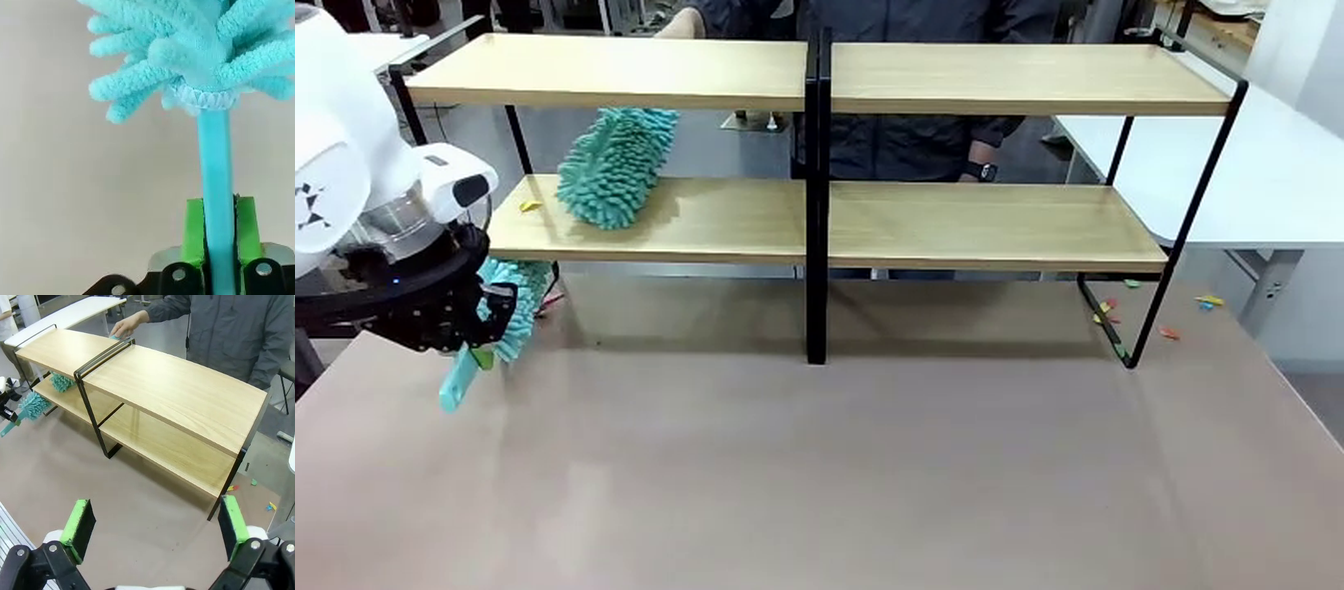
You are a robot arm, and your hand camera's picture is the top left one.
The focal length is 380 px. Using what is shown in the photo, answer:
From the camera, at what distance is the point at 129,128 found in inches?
10.43

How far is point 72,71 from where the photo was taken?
261mm

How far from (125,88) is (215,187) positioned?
4.2 centimetres

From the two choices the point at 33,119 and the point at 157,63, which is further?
the point at 33,119

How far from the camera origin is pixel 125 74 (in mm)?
111

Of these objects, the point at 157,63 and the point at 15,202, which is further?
the point at 15,202

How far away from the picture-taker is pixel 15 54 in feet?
0.870

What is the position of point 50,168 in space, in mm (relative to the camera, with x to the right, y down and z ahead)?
(-74, 16, 283)

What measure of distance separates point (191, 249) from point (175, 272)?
1.5 centimetres

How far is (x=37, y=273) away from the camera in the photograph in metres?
0.313

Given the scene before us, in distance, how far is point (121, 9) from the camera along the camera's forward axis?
10.4cm

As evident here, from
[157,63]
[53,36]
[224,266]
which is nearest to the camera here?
[157,63]

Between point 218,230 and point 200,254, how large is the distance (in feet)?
0.033

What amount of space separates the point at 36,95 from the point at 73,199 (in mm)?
82

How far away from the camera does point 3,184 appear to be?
0.295 metres

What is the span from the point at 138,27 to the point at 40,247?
24.7 cm

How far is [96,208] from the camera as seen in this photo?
0.286 meters

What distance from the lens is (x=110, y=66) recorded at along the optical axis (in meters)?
0.256

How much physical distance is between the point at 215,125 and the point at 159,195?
167mm

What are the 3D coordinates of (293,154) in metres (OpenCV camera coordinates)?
(0.101, 0.006, 0.251)

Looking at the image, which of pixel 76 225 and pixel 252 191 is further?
pixel 76 225

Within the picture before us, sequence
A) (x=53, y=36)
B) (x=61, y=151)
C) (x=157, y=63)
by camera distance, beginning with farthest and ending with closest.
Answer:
(x=61, y=151), (x=53, y=36), (x=157, y=63)

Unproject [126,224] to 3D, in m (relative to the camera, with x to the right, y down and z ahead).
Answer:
(-0.017, 0.058, 0.285)
